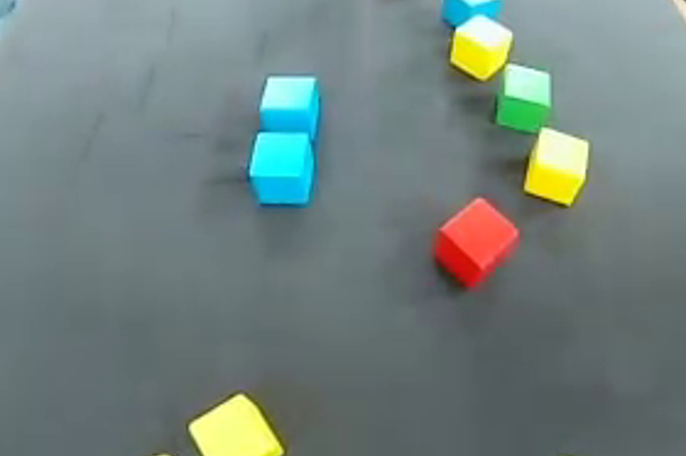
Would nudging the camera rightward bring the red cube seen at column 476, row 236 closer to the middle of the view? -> Yes.
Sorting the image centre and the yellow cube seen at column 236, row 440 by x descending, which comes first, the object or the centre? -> The centre.
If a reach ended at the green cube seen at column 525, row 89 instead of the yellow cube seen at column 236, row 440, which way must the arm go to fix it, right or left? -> Left.
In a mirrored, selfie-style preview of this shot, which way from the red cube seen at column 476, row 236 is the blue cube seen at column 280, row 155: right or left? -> Right.
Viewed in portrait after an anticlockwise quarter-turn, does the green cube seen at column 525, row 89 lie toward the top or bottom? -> Top.
